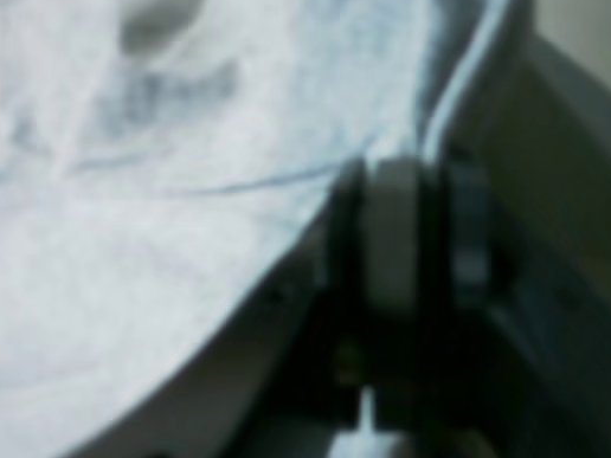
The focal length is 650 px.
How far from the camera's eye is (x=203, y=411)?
67 millimetres

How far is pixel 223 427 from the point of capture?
64mm

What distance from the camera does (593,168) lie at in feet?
0.50

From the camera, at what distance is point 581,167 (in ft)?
0.51

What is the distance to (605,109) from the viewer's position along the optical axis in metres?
0.15

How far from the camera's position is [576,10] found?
161 mm

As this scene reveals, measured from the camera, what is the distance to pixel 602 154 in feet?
0.50
